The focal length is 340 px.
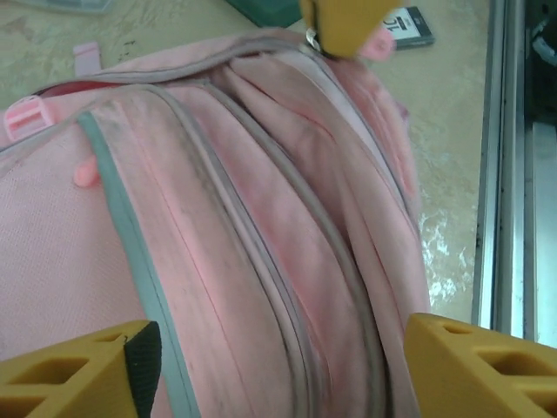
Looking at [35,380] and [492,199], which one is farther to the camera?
[492,199]

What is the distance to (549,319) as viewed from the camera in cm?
25.6

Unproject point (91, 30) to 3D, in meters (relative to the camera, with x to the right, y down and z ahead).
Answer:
(-0.206, -0.201, 0.379)

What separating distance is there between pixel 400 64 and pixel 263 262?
0.300 m

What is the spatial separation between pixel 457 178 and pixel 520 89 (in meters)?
0.134

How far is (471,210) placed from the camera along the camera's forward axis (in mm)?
292

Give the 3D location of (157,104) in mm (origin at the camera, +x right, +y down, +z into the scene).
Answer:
(-68, -60, 197)

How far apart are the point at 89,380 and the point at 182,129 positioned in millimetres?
147

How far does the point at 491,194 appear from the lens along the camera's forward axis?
300mm

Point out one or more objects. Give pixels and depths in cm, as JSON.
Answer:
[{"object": "small black card", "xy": [411, 25], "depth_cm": 36.8}]

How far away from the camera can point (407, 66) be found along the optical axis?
1.173ft

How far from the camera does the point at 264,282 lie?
0.509 ft

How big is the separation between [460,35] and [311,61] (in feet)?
1.059

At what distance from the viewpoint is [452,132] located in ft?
1.063

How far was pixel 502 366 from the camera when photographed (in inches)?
2.81

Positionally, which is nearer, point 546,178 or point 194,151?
point 194,151

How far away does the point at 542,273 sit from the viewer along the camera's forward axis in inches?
10.65

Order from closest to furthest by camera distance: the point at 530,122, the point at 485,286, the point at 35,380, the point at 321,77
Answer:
1. the point at 35,380
2. the point at 321,77
3. the point at 485,286
4. the point at 530,122
